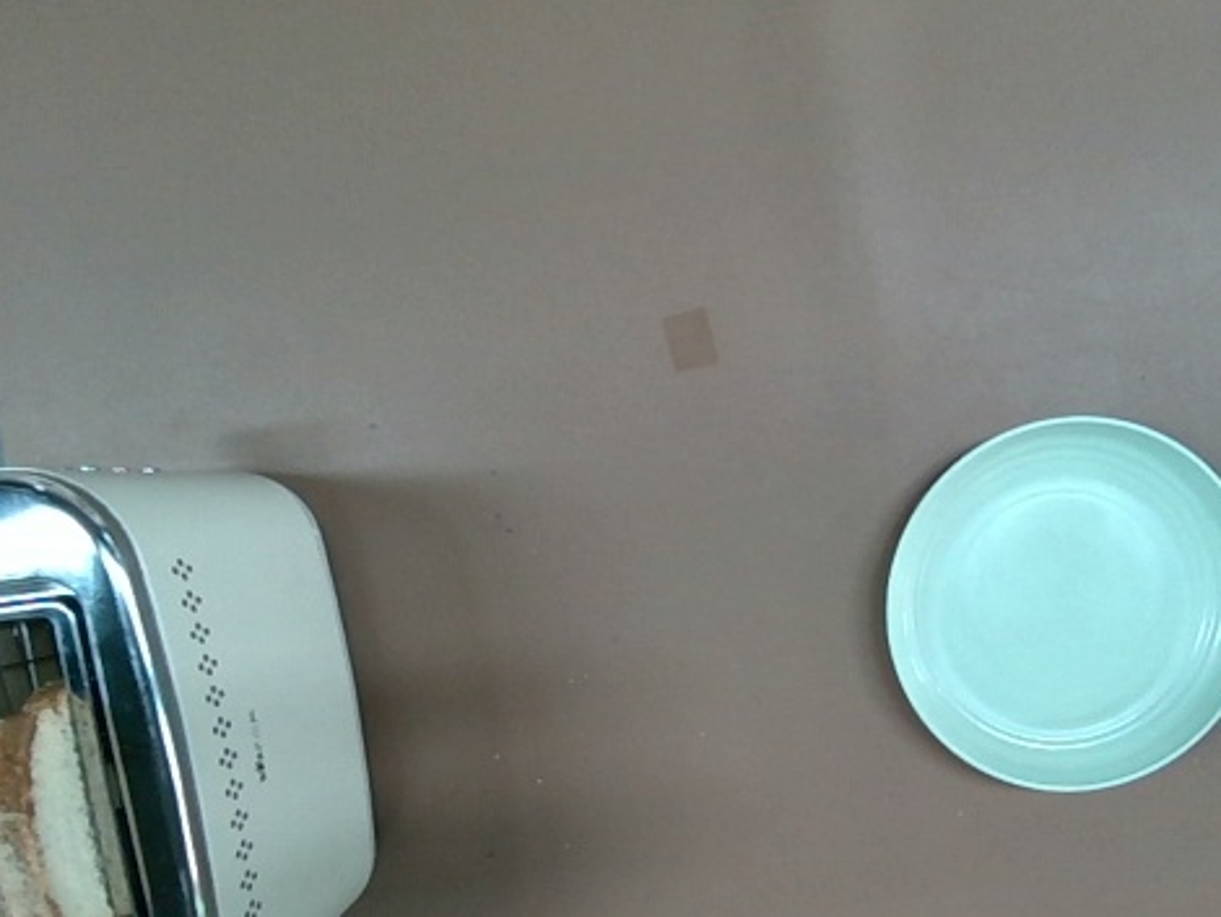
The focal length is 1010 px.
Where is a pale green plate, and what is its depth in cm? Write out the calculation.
Position in the image: (1074, 598)
Opposite edges: (1075, 419), (1075, 791)
Size in pixels = 791 - 419 = 372 px
Physical size ≈ 20.0 cm
Distance = focal length × physical size / size in pixels = 1010 × 20.0 / 372 = 54.3 cm
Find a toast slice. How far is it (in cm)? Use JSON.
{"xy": [53, 835], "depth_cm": 35.5}
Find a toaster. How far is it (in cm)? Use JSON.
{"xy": [167, 593], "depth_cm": 39.0}
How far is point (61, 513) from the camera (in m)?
0.367
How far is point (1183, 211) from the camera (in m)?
0.529
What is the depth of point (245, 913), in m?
0.415
